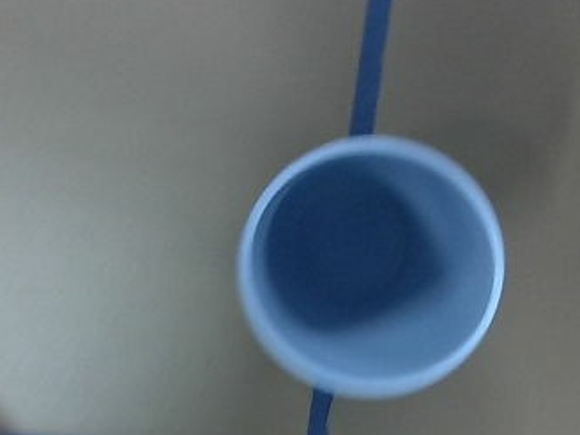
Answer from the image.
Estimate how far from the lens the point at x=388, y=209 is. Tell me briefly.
It's roughly 343 mm from the lens.
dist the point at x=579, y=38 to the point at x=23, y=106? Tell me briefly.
Around 228 mm, point to point.
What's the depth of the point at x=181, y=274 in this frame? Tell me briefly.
Looks like 349 mm.
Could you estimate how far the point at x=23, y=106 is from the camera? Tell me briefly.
That's 344 mm.
